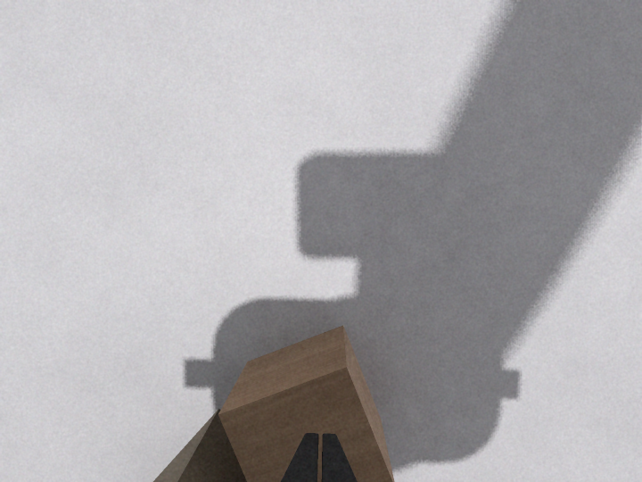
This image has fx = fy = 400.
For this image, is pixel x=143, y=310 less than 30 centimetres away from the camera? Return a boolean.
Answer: True
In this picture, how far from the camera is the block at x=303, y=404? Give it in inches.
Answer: 4.5 inches
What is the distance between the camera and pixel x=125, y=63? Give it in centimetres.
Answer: 14.6 centimetres
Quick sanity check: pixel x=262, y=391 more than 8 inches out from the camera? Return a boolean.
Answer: False
